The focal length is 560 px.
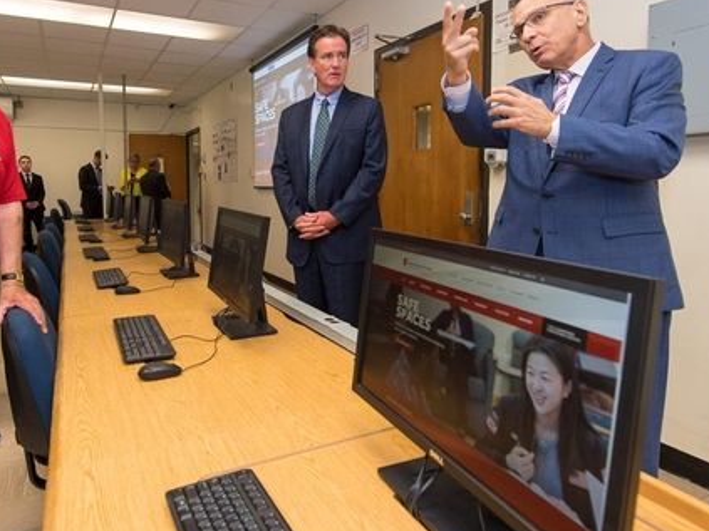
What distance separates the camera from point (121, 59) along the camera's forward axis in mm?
6487

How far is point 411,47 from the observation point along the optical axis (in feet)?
12.3

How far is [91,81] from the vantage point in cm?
784

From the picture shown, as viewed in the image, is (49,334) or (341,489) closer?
(341,489)

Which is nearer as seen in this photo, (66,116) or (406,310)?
(406,310)

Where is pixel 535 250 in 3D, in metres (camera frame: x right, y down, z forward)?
(0.43, -0.04, 1.42)

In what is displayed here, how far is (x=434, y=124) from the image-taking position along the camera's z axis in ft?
11.9

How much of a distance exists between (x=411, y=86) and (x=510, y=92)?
270 centimetres

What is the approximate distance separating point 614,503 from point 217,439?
0.72 meters

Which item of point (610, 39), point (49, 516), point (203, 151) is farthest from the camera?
point (203, 151)

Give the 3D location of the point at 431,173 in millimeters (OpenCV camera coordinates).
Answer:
(477, -588, 3654)

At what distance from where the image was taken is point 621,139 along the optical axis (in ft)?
3.88

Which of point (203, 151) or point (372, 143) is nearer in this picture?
point (372, 143)

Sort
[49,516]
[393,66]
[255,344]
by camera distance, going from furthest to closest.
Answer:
1. [393,66]
2. [255,344]
3. [49,516]

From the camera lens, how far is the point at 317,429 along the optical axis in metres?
1.09

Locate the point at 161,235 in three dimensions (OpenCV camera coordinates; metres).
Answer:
(-1.10, -0.17, 3.10)

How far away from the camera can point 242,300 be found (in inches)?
64.8

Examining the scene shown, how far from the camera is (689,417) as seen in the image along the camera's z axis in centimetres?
235

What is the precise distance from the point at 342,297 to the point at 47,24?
15.4 feet

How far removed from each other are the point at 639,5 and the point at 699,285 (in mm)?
1171

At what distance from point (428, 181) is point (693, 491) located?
2.15 m

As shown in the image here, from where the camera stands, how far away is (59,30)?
5.29 meters

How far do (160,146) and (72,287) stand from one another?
27.5 feet
